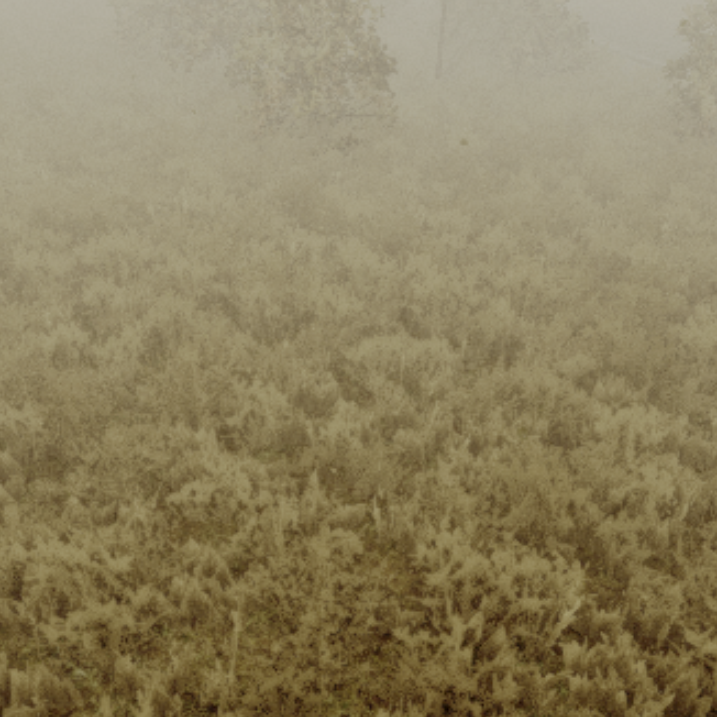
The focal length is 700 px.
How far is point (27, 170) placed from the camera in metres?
10.7

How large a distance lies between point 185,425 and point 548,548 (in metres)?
3.05

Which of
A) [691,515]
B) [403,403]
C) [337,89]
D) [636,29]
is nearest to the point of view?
[691,515]

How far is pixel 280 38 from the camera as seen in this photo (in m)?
12.3

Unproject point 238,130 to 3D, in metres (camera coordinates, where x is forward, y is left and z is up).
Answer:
(12.81, 1.99, 3.68)

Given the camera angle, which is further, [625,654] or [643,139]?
[643,139]

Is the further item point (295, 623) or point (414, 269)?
point (414, 269)

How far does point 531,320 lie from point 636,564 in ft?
11.8

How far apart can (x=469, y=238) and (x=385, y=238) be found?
1300mm

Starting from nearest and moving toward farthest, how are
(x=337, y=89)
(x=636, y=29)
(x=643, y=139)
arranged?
(x=337, y=89), (x=643, y=139), (x=636, y=29)

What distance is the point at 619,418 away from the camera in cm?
545

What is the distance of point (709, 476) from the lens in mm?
5514

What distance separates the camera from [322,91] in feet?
39.7

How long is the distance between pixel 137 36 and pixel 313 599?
1715 centimetres

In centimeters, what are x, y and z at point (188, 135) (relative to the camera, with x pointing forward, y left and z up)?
(1190, 264, 335)

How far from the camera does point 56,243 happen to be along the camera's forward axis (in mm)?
8088

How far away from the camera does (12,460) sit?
5148 millimetres

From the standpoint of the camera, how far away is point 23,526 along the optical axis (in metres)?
4.27

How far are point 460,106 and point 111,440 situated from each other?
39.9 feet

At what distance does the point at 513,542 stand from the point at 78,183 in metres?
8.44

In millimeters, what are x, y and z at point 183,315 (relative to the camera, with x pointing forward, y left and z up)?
(7019, 1675, 348)

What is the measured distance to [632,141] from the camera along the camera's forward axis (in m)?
13.7

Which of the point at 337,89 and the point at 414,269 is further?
the point at 337,89
